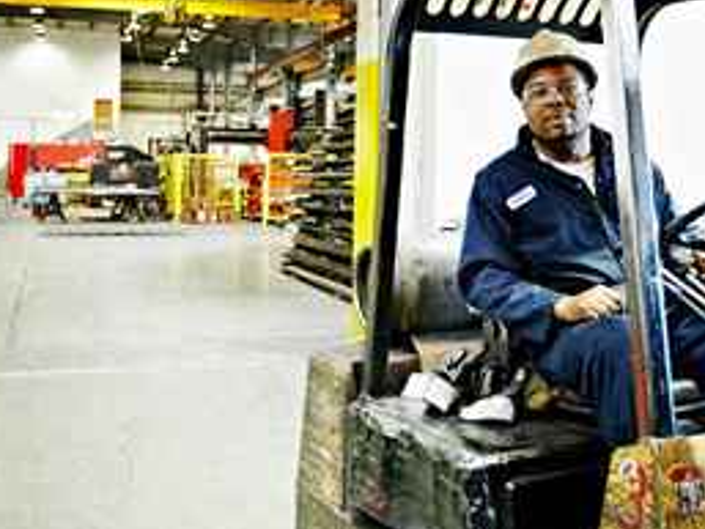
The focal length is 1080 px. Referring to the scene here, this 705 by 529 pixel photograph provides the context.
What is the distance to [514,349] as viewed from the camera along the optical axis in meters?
2.82

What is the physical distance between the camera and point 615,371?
7.70ft

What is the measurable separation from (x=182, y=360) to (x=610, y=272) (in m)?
5.90

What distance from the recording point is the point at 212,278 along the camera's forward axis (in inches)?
544

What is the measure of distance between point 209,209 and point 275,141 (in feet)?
9.73

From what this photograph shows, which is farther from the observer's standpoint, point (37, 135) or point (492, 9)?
point (37, 135)

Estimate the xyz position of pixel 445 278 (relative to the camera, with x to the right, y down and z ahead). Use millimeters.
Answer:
(281, 40, 3240)

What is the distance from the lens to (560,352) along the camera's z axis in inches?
99.3

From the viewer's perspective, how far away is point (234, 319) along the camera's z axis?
408 inches

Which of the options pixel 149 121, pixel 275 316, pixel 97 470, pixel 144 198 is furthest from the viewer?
pixel 149 121

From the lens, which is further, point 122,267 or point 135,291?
point 122,267

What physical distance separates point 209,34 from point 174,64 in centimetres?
688

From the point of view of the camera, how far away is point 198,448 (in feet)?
19.4

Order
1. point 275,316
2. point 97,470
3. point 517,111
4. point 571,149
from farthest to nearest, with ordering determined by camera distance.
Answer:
point 275,316 → point 517,111 → point 97,470 → point 571,149

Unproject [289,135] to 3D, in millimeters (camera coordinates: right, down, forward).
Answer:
(-1384, -2887, 24229)

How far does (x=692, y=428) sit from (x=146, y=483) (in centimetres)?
337

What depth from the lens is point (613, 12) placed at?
6.39 ft

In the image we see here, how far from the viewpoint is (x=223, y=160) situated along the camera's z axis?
26.2 metres

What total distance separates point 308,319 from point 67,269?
5384 millimetres

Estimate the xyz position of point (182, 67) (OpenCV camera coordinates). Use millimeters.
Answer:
(-7023, -8261, 45559)

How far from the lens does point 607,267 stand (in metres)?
2.80

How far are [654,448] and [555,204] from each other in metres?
1.10

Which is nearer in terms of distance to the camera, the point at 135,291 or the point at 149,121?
the point at 135,291
